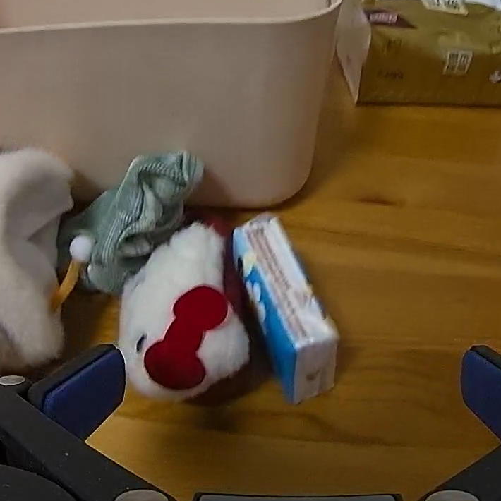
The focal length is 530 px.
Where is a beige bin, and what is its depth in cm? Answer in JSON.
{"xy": [114, 42], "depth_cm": 20.0}
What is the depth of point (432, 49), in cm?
34.8
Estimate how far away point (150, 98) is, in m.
0.224
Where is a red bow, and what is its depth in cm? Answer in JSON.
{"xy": [173, 364], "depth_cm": 17.3}
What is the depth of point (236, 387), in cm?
21.9
